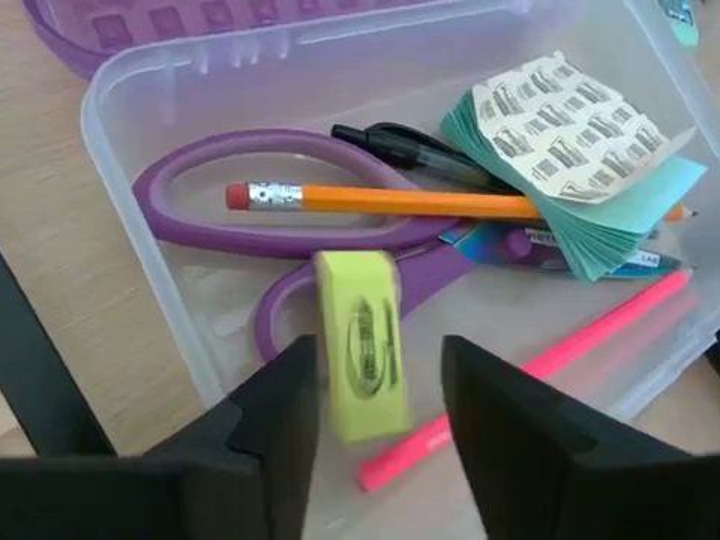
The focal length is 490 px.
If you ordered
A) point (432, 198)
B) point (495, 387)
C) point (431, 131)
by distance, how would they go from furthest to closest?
point (431, 131) > point (432, 198) > point (495, 387)

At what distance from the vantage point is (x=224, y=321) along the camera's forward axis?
4.81 inches

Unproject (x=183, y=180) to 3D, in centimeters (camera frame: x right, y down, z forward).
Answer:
(-4.6, -2.3, 12.4)

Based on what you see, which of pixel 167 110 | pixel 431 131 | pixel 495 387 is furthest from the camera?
pixel 431 131

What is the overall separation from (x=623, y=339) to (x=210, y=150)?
0.147m

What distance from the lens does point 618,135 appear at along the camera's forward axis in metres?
0.173

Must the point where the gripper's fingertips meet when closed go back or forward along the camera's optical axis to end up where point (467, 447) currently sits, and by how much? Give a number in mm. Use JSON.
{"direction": "back", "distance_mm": 19}

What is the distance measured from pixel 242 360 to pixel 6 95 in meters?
0.089

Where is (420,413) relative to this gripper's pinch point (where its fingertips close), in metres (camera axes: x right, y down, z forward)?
(0.012, 0.022, 0.032)

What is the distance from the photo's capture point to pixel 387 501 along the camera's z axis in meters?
0.128

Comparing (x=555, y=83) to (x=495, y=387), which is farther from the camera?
(x=555, y=83)

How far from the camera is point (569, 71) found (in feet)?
0.611

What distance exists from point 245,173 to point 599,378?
12.8 centimetres

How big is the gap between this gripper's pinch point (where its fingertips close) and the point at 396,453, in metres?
0.036

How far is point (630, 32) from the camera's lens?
0.639ft

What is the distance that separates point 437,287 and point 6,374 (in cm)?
10.9

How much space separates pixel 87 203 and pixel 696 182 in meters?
0.213

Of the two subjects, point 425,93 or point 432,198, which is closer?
point 432,198

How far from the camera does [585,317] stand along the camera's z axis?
17.3cm

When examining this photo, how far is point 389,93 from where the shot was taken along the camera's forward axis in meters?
0.164

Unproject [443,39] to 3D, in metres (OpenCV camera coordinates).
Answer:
(0.027, -0.076, 0.162)

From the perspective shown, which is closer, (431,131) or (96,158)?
(96,158)

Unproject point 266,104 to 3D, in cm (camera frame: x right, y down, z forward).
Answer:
(-2.7, -4.7, 13.7)

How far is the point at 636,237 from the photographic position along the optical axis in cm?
15.8

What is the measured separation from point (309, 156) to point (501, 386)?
9.1cm

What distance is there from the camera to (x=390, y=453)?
5.12 inches

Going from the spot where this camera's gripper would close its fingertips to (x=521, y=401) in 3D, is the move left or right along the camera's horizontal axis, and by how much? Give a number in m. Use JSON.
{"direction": "right", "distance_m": 0.019}
